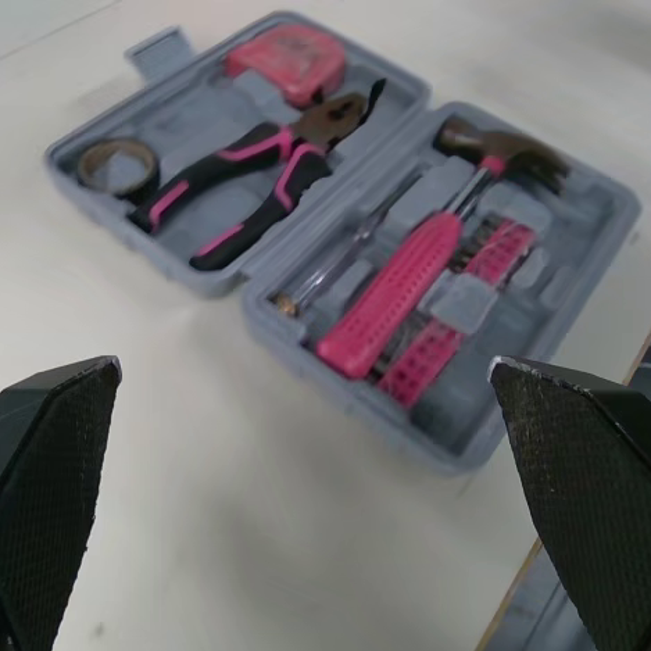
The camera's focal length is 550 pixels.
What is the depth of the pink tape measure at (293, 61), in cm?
33.3
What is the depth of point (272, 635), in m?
0.185
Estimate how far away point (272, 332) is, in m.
0.227
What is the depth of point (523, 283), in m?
0.255
